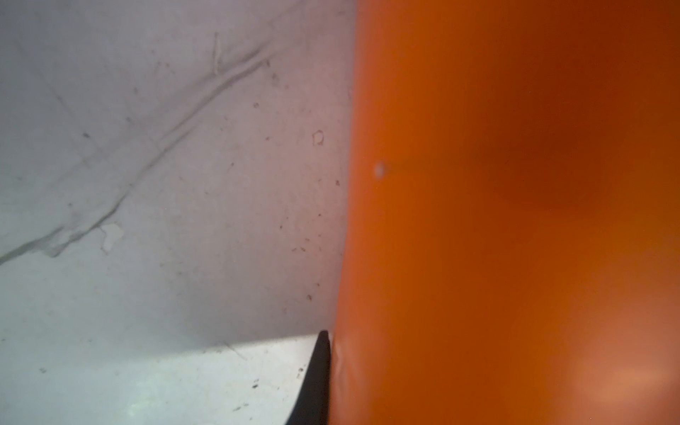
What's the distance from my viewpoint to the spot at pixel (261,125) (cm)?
around 7.8 centimeters
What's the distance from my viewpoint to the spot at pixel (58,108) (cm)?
around 6.9 centimeters
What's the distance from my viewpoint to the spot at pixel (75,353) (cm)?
around 9.0 centimeters
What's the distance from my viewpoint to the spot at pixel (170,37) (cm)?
around 6.9 centimeters
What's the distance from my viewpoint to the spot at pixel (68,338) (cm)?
around 8.8 centimeters
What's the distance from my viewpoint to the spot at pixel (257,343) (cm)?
around 10.0 centimeters
